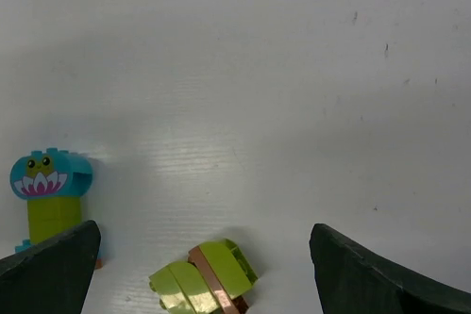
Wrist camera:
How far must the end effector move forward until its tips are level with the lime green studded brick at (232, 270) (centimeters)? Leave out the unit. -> 4.5
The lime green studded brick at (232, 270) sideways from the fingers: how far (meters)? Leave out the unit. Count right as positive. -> +0.017
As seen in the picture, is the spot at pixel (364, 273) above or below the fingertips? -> below
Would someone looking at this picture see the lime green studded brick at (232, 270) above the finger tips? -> no
